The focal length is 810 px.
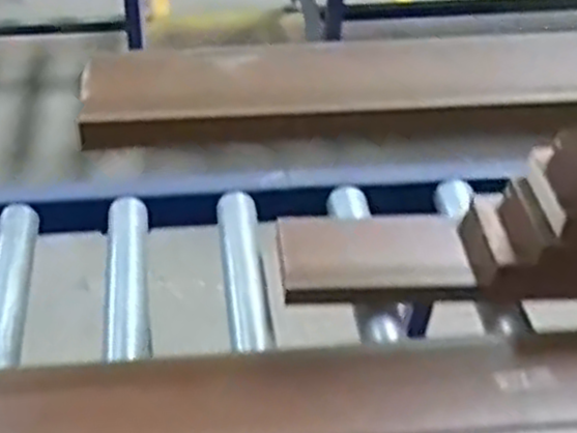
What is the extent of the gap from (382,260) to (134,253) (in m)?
0.351

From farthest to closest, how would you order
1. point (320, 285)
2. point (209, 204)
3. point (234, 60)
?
point (209, 204) > point (320, 285) > point (234, 60)

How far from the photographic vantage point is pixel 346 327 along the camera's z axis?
109.5 centimetres

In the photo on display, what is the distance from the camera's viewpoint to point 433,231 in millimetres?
1199

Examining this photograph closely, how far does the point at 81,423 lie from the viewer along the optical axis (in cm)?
88.2

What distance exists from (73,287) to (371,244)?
1125mm

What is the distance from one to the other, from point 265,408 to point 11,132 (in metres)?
1.809

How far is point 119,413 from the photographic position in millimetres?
891

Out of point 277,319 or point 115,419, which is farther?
point 277,319

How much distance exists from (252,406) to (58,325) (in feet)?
4.163

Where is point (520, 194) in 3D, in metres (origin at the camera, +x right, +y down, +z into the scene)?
(0.299, -0.030, 1.090)

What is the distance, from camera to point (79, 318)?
206.6 centimetres

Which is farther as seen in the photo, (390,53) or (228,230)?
(228,230)

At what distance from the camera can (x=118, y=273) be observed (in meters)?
1.105

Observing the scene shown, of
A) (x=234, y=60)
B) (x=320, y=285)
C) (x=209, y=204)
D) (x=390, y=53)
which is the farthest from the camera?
(x=209, y=204)

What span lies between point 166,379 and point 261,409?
0.111 m

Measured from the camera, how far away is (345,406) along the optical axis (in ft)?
3.055

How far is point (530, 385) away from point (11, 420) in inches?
23.13

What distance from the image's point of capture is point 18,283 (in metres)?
1.161

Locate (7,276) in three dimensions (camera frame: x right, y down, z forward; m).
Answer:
(-0.415, 0.089, 1.159)

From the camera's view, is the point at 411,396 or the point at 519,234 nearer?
the point at 411,396

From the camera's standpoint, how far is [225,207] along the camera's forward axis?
122.2 centimetres

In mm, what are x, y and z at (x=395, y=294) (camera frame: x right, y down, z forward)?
(141, 104, 1114)
